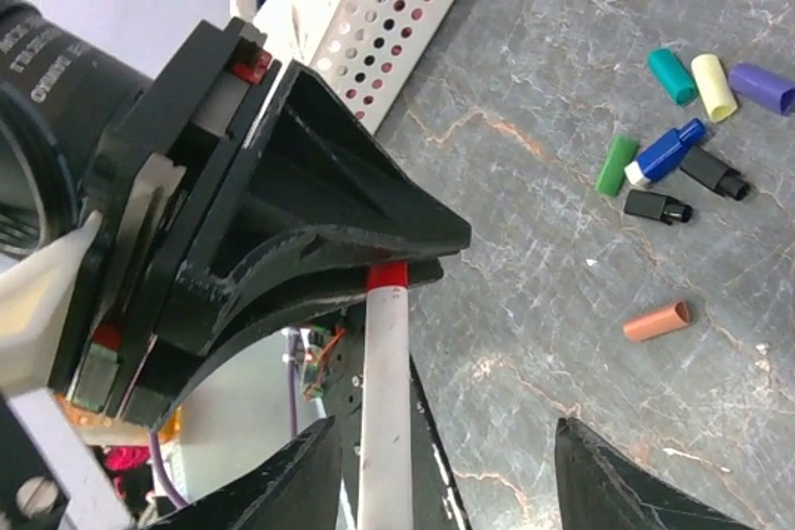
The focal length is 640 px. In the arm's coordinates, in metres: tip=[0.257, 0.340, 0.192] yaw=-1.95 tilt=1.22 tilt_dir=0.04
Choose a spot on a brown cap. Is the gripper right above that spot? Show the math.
Brown cap: at (665, 319)
Where the gripper would land: (773, 439)
Offset right in the image ≈ -0.043 m
Offset up in the image ≈ 0.057 m
Image right, in the arm's axes = (cos(yaw), sin(yaw)) = (cos(-1.95), sin(-1.95)) = (-0.370, -0.929)
Image up, in the arm's axes = (-sin(yaw), cos(yaw)) = (0.929, -0.370)
Move = offset right × image right + offset up × image up = -0.043 × (-0.370, -0.929) + 0.057 × (0.929, -0.370) = (0.069, 0.019) m
Goal = tip + move = (0.257, 0.340) + (0.069, 0.019) = (0.326, 0.359) m
Length of the move = √(0.069² + 0.019²) = 0.072 m
Lined up (within 0.02 m)? 0.072 ≥ 0.02, so no
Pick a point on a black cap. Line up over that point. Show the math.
Black cap: at (656, 207)
Where the gripper would land: (773, 439)
Offset right in the image ≈ -0.042 m
Offset up in the image ≈ 0.111 m
Image right, in the arm's axes = (cos(yaw), sin(yaw)) = (cos(-1.95), sin(-1.95)) = (-0.370, -0.929)
Image up, in the arm's axes = (-sin(yaw), cos(yaw)) = (0.929, -0.370)
Move = offset right × image right + offset up × image up = -0.042 × (-0.370, -0.929) + 0.111 × (0.929, -0.370) = (0.119, -0.002) m
Goal = tip + move = (0.257, 0.340) + (0.119, -0.002) = (0.376, 0.338) m
Length of the move = √(0.119² + (-0.002)²) = 0.119 m
Lined up before the move (within 0.02 m)? 0.119 ≥ 0.02, so no
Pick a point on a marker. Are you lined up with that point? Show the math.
Marker: at (386, 498)
Where the gripper would land: (773, 439)
Offset right in the image ≈ -0.015 m
Offset up in the image ≈ -0.016 m
Image right, in the arm's axes = (cos(yaw), sin(yaw)) = (cos(-1.95), sin(-1.95)) = (-0.370, -0.929)
Image up, in the arm's axes = (-sin(yaw), cos(yaw)) = (0.929, -0.370)
Move = offset right × image right + offset up × image up = -0.015 × (-0.370, -0.929) + (-0.016) × (0.929, -0.370) = (-0.009, 0.020) m
Goal = tip + move = (0.257, 0.340) + (-0.009, 0.020) = (0.248, 0.360) m
Length of the move = √((-0.009)² + 0.020²) = 0.022 m
Lined up (within 0.02 m)? 0.022 ≥ 0.02, so no
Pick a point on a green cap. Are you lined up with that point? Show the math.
Green cap: at (622, 152)
Where the gripper would land: (773, 439)
Offset right in the image ≈ -0.062 m
Offset up in the image ≈ 0.148 m
Image right, in the arm's axes = (cos(yaw), sin(yaw)) = (cos(-1.95), sin(-1.95)) = (-0.370, -0.929)
Image up, in the arm's axes = (-sin(yaw), cos(yaw)) = (0.929, -0.370)
Move = offset right × image right + offset up × image up = -0.062 × (-0.370, -0.929) + 0.148 × (0.929, -0.370) = (0.160, 0.003) m
Goal = tip + move = (0.257, 0.340) + (0.160, 0.003) = (0.417, 0.343) m
Length of the move = √(0.160² + 0.003²) = 0.160 m
Lined up (within 0.02 m)? 0.160 ≥ 0.02, so no
